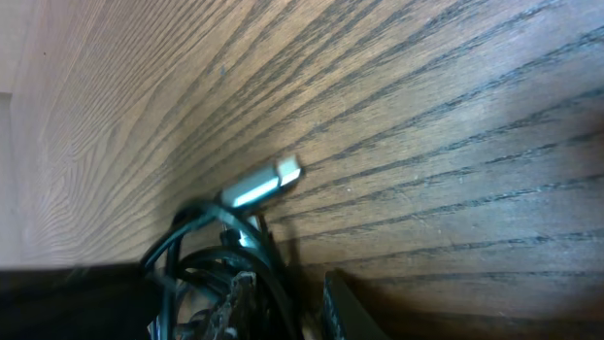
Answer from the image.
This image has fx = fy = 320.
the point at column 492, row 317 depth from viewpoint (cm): 6.8
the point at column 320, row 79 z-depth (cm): 9.6
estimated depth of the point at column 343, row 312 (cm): 6.8
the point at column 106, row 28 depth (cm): 22.6
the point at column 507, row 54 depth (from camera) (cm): 6.4
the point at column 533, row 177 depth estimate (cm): 6.2
